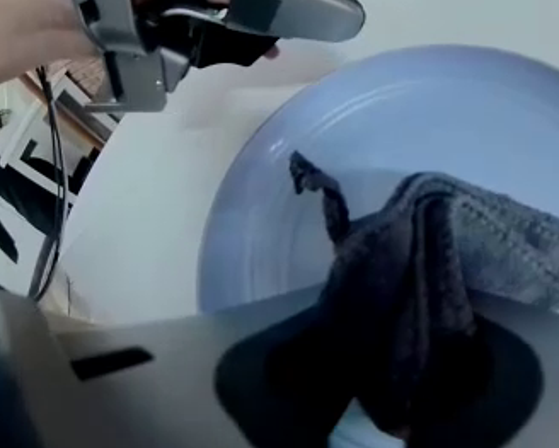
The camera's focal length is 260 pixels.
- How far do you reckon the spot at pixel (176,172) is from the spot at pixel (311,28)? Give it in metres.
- I'd say 0.209 m.
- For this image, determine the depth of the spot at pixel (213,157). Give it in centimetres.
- Estimated at 25.6 cm.
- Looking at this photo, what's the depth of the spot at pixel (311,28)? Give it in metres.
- Roughly 0.113 m.
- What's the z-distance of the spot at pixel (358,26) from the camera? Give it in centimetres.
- It's 11.6 cm away.
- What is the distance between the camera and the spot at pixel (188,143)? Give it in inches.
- Looks like 11.2 in.
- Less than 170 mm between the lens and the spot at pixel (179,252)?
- no
